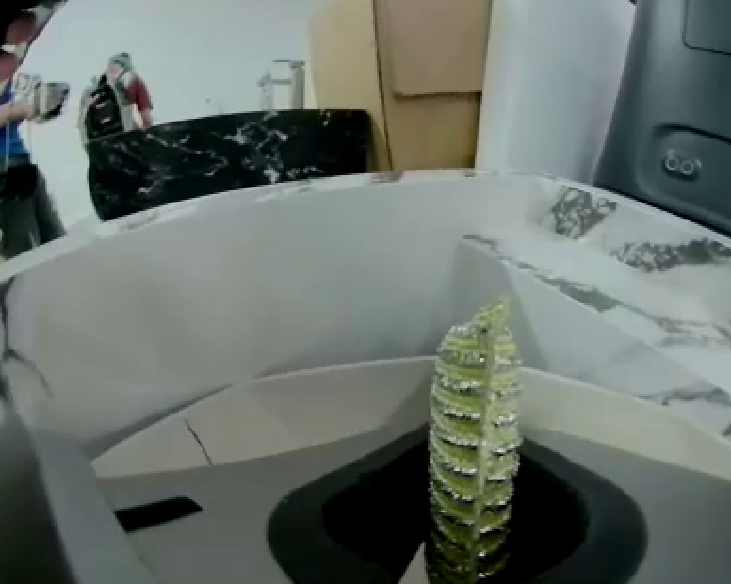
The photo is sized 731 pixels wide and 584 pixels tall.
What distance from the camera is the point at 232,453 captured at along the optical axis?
0.149 metres

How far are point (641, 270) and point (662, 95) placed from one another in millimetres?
416

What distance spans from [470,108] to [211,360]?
63.4cm

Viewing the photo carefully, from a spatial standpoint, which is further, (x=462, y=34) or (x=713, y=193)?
(x=462, y=34)

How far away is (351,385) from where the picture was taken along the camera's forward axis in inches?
6.36

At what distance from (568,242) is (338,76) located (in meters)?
0.672

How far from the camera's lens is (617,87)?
48.5 centimetres

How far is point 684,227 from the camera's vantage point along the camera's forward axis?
98 mm

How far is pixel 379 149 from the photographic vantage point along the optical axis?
21.96 inches

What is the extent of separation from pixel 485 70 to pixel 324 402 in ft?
2.132

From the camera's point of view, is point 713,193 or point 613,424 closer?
point 613,424

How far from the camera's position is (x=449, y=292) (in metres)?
0.193

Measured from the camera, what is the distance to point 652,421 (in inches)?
3.02

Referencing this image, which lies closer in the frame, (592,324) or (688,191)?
(592,324)

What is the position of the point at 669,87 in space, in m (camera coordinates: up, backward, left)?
(0.330, -0.211, -0.437)

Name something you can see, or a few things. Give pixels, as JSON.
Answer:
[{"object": "scrubber", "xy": [477, 400]}]

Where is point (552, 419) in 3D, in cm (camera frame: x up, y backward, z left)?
(-6.9, -11.9, -9.2)

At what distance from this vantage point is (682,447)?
0.216 ft
